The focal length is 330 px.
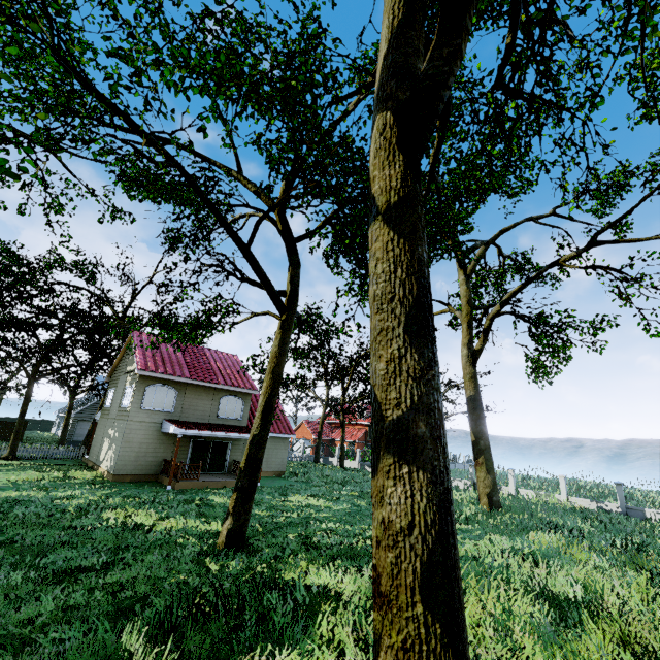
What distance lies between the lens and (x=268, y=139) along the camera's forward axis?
12961 millimetres

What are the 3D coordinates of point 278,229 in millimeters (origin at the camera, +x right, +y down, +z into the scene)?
(-2383, -4694, 15406)

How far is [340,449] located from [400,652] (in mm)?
35013

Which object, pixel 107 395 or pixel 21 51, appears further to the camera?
pixel 107 395

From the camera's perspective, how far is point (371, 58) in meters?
13.5

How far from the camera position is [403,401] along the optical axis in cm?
359

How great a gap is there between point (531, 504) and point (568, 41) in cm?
2305

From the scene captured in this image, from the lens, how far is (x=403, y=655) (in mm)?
3025

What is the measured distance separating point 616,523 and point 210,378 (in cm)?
2551

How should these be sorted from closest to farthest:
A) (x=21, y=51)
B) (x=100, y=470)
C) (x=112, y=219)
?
(x=21, y=51), (x=100, y=470), (x=112, y=219)

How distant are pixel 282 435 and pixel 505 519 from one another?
16839 millimetres

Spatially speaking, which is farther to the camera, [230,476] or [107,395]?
[107,395]

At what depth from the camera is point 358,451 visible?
123ft

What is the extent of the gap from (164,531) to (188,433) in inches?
331

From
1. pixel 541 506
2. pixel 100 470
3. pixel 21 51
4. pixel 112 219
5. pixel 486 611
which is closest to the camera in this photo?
pixel 486 611

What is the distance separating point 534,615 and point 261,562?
21.7 ft

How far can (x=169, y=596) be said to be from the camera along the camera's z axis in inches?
267

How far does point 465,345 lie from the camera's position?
22.3m

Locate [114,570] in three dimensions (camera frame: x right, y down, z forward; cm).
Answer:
(-506, 567, 777)

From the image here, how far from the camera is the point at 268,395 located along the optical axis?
11.5 m

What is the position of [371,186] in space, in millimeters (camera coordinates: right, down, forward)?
(577, -1989, 4562)

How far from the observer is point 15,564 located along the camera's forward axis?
25.6 ft

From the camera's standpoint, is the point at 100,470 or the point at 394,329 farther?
the point at 100,470
